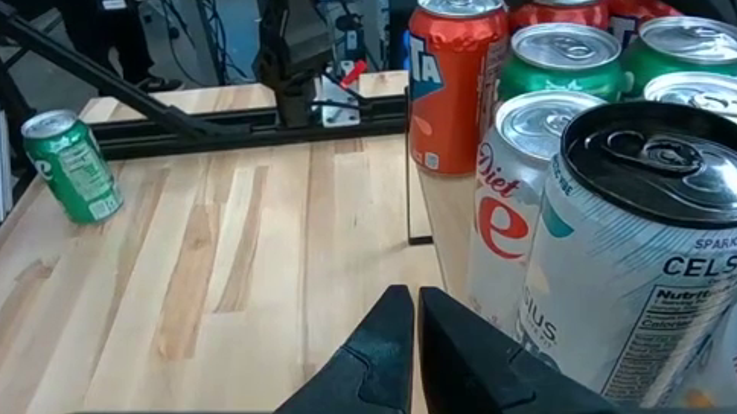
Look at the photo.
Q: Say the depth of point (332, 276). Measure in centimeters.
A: 50.4
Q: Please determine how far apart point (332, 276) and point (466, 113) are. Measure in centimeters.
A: 24.0
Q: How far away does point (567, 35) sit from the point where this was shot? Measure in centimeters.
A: 26.6
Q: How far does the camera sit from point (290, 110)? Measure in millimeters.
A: 674
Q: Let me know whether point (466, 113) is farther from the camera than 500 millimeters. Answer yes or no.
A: no
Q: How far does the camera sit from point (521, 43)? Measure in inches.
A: 10.6
